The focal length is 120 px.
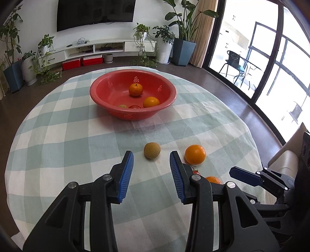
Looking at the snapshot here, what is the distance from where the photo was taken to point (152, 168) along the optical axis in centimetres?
18.9

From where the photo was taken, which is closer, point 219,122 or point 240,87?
point 219,122

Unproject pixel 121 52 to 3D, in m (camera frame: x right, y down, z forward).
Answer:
(-0.561, -1.338, 1.897)

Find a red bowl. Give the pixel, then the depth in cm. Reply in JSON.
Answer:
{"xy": [108, 104], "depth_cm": 19.9}

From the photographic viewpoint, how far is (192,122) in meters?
0.281

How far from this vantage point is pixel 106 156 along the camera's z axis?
0.190m

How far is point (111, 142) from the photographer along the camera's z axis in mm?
211

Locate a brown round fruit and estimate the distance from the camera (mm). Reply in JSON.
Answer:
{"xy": [152, 150], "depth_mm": 189}

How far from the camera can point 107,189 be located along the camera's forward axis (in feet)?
0.225

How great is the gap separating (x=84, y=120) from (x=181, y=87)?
33.1cm

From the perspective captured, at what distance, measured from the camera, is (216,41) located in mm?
1854

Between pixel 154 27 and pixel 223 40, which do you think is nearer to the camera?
pixel 154 27

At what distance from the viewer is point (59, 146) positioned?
17.8 cm

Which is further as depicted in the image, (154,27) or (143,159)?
(154,27)

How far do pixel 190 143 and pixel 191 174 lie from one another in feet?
0.519

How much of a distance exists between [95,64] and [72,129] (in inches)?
78.12

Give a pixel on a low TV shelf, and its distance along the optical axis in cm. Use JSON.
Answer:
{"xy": [101, 48], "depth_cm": 162.0}

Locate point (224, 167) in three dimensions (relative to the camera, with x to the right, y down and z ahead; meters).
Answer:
(0.149, 0.088, 0.201)

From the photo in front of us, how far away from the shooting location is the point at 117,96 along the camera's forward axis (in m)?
0.313

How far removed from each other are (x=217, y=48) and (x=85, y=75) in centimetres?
288.4
